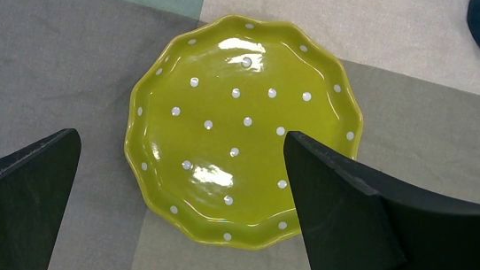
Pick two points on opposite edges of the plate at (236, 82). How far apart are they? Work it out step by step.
Physical span ≈ 18.8 cm
Edge pixels: (171, 221), (307, 37)
Span in the image = √((307 − 171)² + (221 − 37)²) = 229 px
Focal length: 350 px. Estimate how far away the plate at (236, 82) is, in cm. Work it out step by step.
Depth = focal length × physical span / span in the image = 350 × 18.8 / 229 = 28.7 cm
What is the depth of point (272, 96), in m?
0.293
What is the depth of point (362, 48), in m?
0.299
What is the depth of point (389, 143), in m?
0.305
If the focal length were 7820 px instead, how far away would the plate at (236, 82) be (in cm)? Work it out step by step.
Depth = focal length × physical span / span in the image = 7820 × 18.8 / 229 = 642.0 cm
